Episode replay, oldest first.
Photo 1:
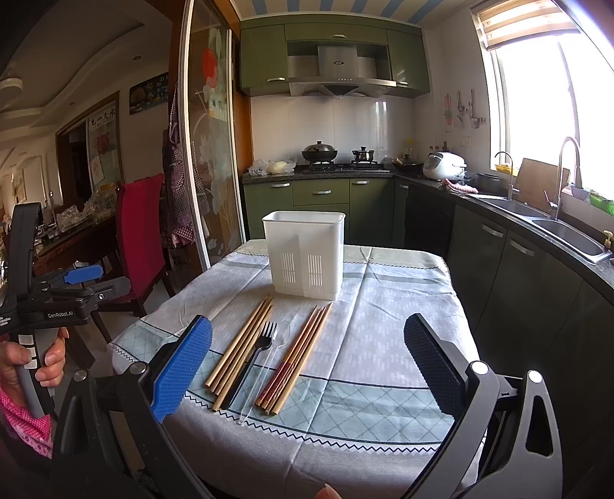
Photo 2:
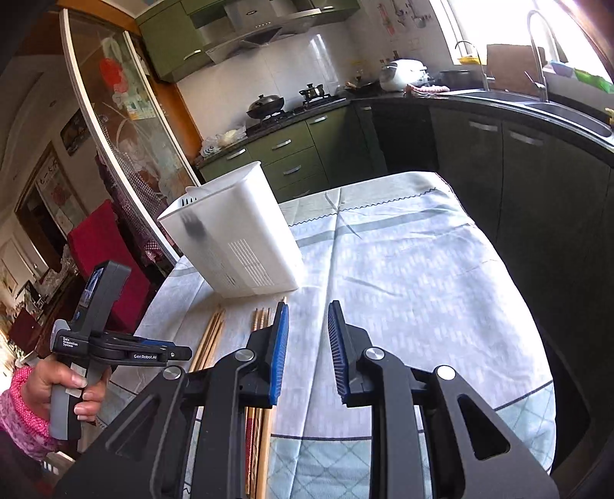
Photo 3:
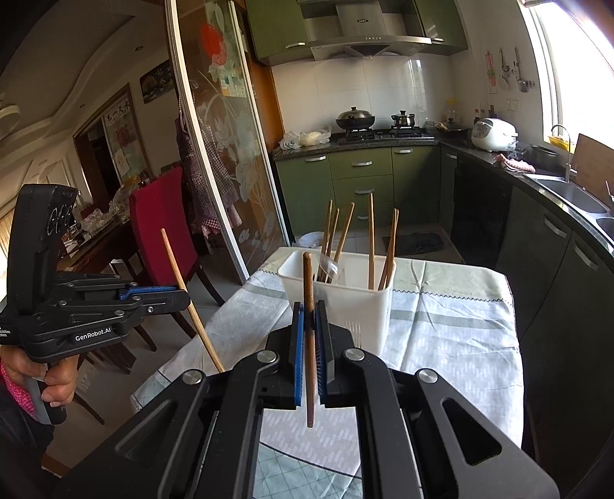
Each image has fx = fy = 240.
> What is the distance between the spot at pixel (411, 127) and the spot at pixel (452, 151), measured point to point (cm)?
54 centimetres
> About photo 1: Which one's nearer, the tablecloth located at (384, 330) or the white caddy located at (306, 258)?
the tablecloth
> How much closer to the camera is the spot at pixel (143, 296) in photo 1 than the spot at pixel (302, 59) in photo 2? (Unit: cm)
60 centimetres
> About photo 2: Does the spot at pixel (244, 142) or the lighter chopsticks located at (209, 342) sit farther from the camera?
the spot at pixel (244, 142)
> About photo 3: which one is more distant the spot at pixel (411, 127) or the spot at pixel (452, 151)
the spot at pixel (411, 127)
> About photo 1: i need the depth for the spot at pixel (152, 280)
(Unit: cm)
117 centimetres
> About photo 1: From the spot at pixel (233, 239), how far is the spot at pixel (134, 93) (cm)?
239 centimetres
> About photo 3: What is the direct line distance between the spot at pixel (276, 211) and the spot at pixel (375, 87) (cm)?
145 centimetres
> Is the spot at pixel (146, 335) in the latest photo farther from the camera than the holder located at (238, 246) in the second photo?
yes
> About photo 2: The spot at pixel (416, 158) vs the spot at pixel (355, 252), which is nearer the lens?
the spot at pixel (355, 252)
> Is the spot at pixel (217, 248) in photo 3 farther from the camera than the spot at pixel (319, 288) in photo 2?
yes
